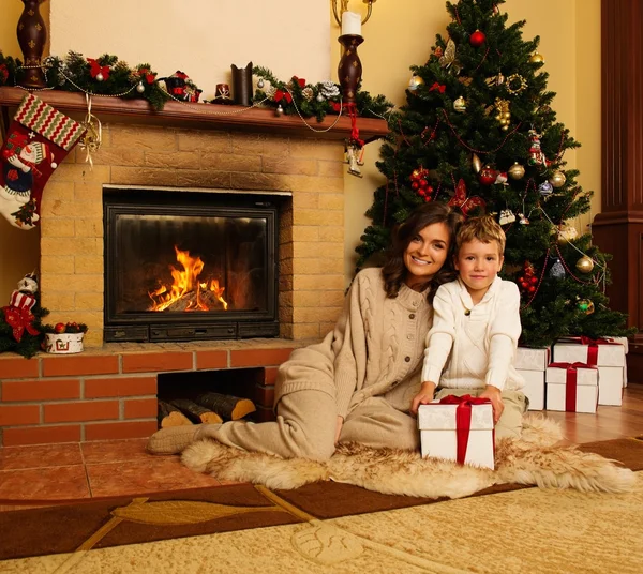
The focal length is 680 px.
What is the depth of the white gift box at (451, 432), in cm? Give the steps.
Opposite edges: (417, 429), (494, 429)
True size ≈ 22.4 cm
Size in the image = 494 - 417 = 77 px
Depth = focal length · true size / size in the image = 680 · 22.4 / 77 = 197.8 cm
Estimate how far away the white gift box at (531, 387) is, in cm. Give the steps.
Opposite edges: (531, 369), (531, 410)
True size ≈ 18.6 cm
Size in the image = 410 - 369 = 41 px
Depth = focal length · true size / size in the image = 680 · 18.6 / 41 = 308.5 cm
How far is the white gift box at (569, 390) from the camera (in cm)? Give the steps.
Opposite edges: (545, 388), (598, 388)
True size ≈ 23.5 cm
Size in the image = 598 - 545 = 53 px
Depth = focal length · true size / size in the image = 680 · 23.5 / 53 = 301.5 cm
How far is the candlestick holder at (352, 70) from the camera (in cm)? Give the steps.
Opposite edges: (350, 35), (349, 104)
True size ≈ 30.0 cm
Size in the image = √((350 - 349)² + (104 - 35)²) = 69 px
Depth = focal length · true size / size in the image = 680 · 30.0 / 69 = 295.7 cm
